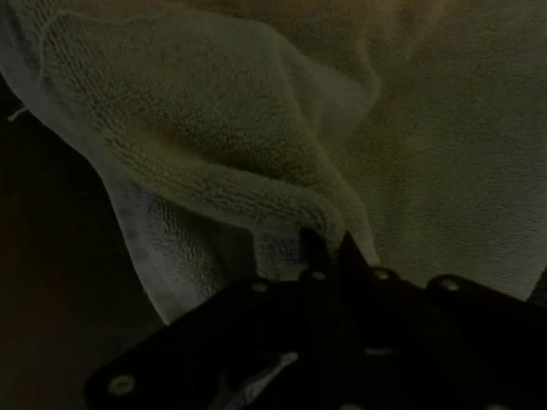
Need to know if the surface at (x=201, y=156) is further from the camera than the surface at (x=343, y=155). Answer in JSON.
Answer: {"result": false}
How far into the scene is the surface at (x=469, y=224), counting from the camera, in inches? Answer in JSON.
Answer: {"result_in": 12.5}
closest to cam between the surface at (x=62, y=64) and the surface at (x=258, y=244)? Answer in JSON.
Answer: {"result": "surface at (x=62, y=64)"}
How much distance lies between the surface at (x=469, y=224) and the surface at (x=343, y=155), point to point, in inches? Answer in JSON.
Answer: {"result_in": 4.2}
